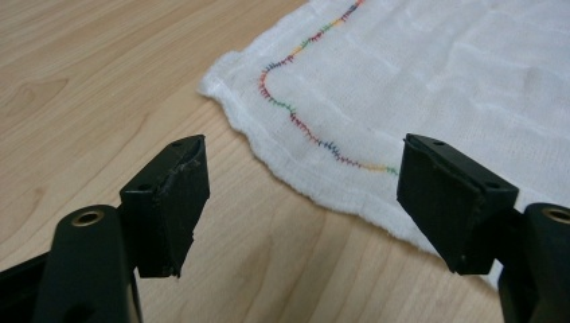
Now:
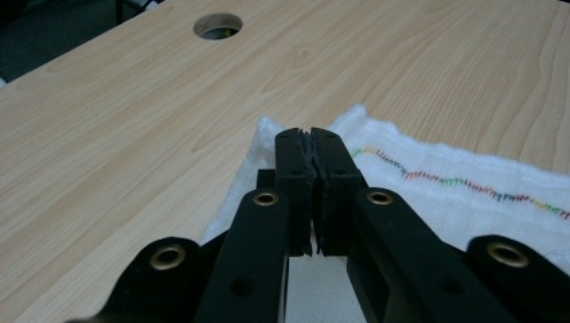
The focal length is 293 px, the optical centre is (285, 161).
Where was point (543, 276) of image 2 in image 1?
on the gripper
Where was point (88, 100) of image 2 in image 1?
out of view
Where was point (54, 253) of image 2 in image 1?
[156, 16]
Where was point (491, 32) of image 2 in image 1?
out of view
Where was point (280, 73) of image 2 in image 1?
out of view
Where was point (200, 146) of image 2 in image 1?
out of view
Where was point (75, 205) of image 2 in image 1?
out of view
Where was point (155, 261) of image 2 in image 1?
on the gripper
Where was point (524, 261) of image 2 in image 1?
on the gripper
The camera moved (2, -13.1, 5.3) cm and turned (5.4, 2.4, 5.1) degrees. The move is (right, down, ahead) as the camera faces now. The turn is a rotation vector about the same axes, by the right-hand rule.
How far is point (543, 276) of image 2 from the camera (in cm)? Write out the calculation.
In image 1: it moves with the camera, so can't triangulate
Depth ≈ 5.5 cm
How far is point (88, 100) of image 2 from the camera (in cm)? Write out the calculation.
In image 1: out of view, so can't triangulate
Depth ≈ 23.7 cm
